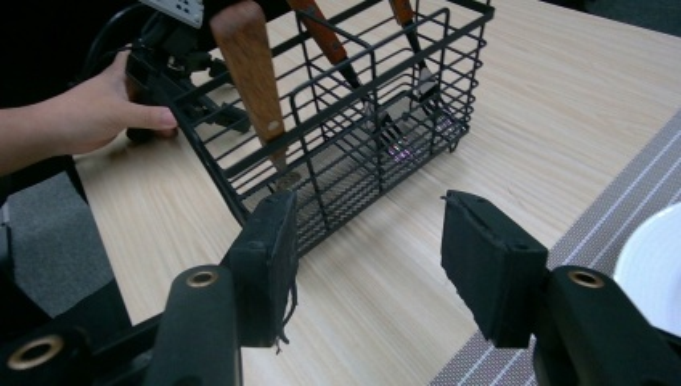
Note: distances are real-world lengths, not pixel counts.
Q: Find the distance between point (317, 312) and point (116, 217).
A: I'd say 226 mm.
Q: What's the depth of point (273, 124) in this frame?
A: The depth is 162 mm.
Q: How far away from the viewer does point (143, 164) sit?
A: Around 378 mm.
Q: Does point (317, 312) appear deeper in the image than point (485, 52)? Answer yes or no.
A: No.
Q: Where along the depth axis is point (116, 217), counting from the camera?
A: Looks like 335 mm.
